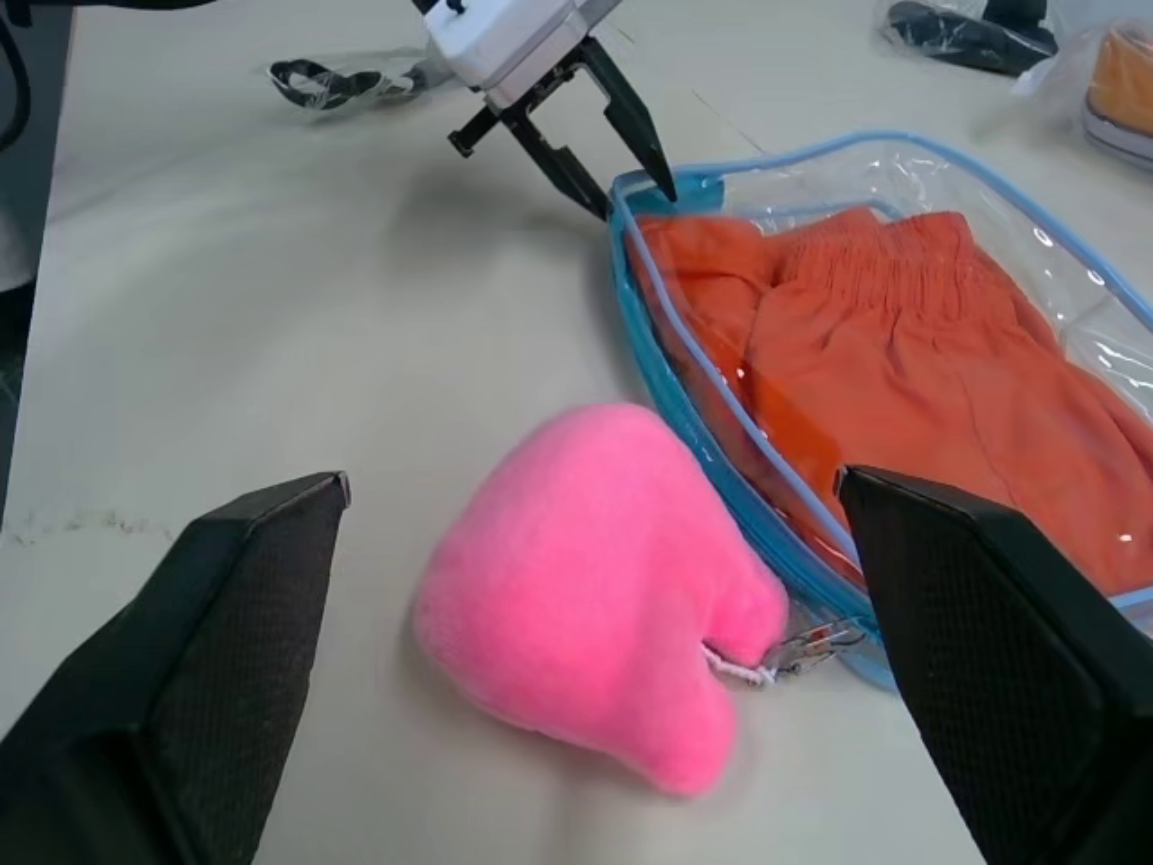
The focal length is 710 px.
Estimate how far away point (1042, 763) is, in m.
0.061
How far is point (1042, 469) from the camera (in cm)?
24.5
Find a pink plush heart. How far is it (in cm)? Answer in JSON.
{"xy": [579, 586], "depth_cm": 16.2}
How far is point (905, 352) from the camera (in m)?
0.275
